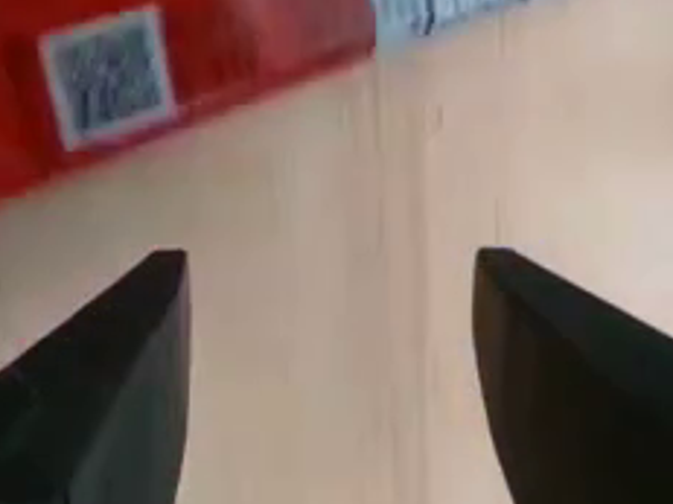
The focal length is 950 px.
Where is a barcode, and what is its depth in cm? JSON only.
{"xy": [106, 59], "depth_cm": 10.2}
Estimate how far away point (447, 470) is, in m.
0.153
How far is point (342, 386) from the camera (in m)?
0.140
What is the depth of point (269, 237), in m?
0.130
